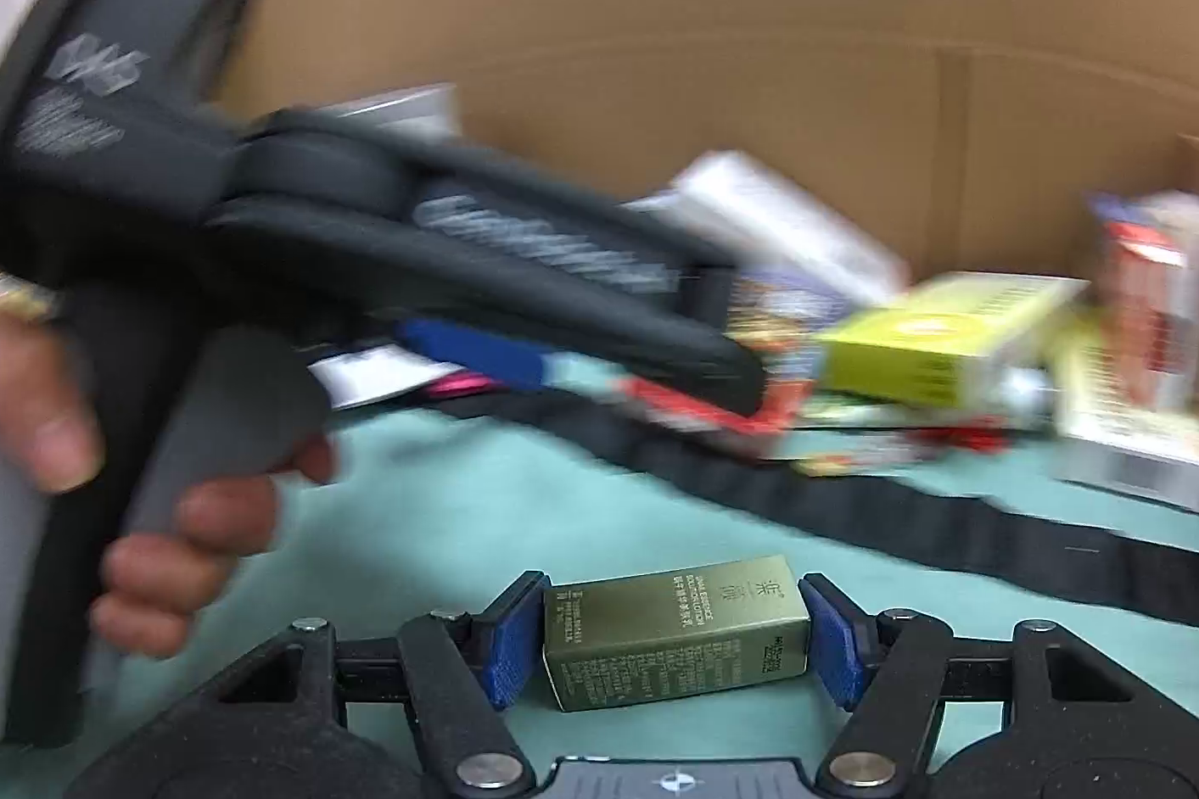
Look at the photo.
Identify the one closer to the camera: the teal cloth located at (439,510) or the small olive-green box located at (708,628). The small olive-green box.
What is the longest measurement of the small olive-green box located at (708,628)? ~5.3 centimeters.
